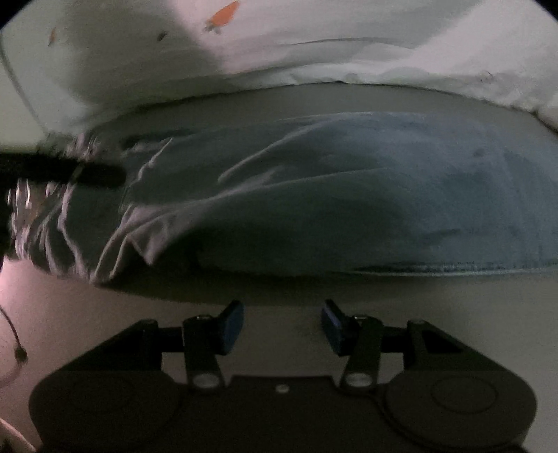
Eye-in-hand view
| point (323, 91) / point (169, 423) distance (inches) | 17.6 |
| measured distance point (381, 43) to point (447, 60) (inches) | 4.9 |
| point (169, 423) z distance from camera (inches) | 1.5 |
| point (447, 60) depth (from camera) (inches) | 11.5 |
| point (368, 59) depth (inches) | 13.0 |
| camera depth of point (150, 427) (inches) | 1.4 |
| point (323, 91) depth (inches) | 14.7 |
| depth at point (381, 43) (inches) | 11.8 |
